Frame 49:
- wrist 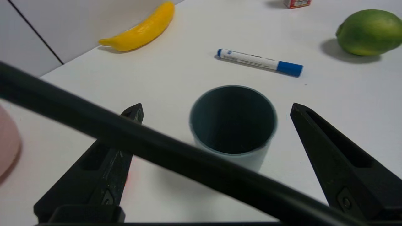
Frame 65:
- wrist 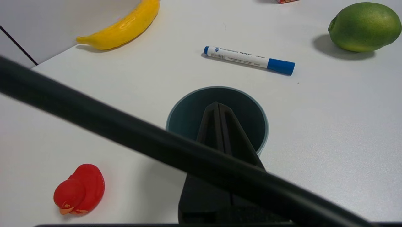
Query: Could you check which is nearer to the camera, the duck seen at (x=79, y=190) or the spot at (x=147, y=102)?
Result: the duck seen at (x=79, y=190)
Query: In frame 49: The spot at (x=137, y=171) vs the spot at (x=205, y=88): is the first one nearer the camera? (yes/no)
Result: yes
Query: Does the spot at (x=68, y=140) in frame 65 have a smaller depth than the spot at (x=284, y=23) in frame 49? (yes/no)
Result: yes
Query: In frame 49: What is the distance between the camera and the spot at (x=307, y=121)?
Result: 10.5 centimetres
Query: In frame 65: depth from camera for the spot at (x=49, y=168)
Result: 25.3 centimetres
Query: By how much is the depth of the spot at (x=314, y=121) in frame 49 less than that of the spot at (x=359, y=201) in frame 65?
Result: 9.2 centimetres
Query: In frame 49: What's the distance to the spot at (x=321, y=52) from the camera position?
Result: 34.6 centimetres
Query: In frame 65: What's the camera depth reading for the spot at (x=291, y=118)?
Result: 25.9 centimetres
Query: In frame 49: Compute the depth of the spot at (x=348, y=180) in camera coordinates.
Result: 7.6 centimetres
